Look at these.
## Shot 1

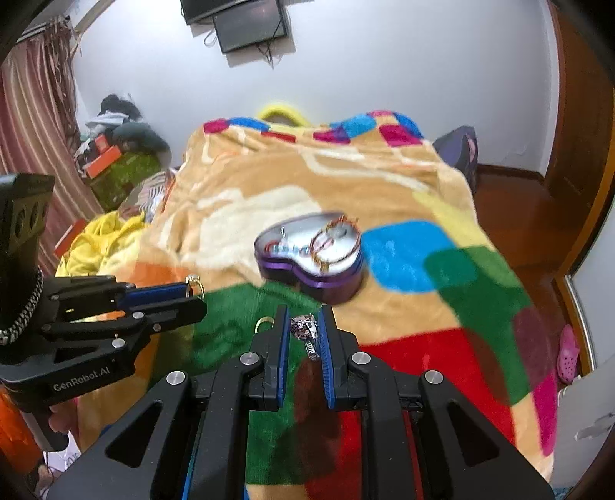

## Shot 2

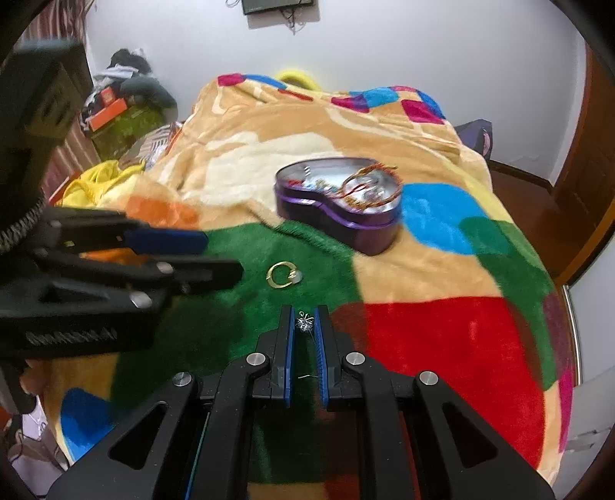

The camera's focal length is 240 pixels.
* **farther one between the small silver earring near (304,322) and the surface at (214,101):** surface at (214,101)
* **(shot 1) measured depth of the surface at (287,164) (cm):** 37.3
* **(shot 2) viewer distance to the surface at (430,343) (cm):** 10.8
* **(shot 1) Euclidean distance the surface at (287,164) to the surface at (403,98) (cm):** 121.4
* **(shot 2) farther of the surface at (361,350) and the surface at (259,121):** surface at (259,121)
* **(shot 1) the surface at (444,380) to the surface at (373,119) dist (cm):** 74.3
